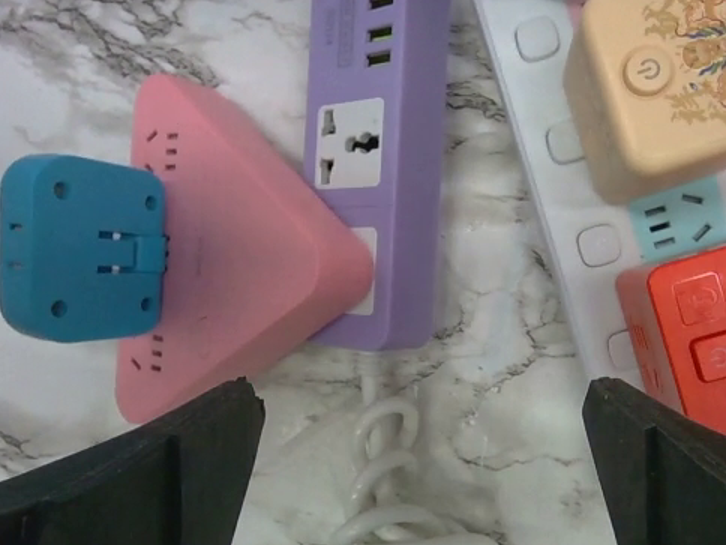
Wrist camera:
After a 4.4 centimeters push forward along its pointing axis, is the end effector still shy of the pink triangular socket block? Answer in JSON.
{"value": true}
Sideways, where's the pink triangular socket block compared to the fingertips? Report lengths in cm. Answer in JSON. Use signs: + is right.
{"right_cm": -6}
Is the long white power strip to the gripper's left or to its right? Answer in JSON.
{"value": "right"}
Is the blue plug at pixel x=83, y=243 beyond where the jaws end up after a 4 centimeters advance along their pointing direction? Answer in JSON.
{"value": true}
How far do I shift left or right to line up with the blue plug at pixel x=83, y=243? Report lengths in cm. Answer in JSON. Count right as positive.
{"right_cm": -12}
